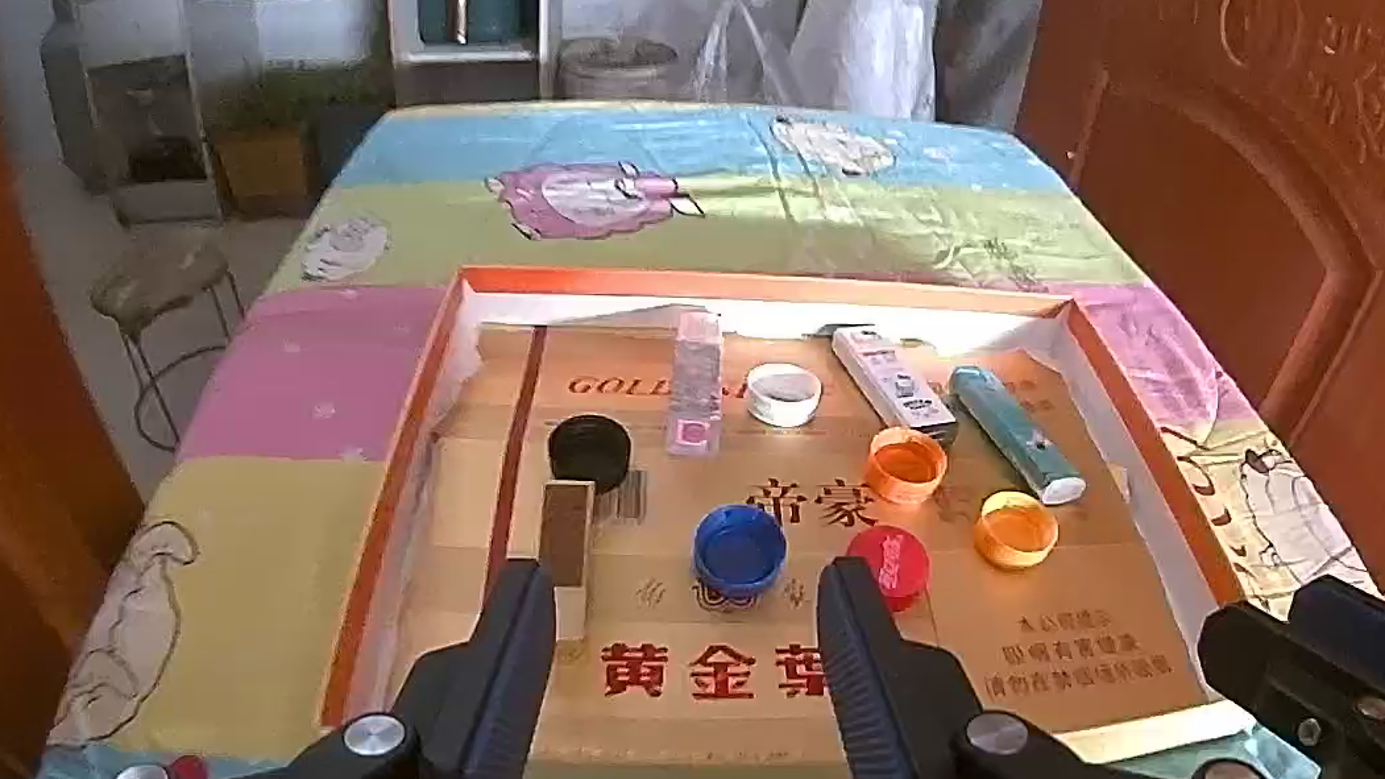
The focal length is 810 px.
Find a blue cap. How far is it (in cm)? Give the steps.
Pixel: (737, 547)
Edges: (738, 504), (738, 606)
Span in the image = 606 − 504 = 102 px
Physical span ≈ 3.4 cm
Distance = focal length × physical span / span in the image = 810 × 3.4 / 102 = 27.0 cm
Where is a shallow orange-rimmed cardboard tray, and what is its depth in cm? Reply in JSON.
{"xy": [395, 497], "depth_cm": 26.0}
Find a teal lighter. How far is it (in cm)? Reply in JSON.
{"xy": [1011, 432], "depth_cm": 31.6}
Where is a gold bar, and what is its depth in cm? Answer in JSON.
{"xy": [565, 534], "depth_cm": 25.4}
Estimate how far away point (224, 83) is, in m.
1.622
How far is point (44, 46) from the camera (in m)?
1.509
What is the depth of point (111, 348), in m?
1.327
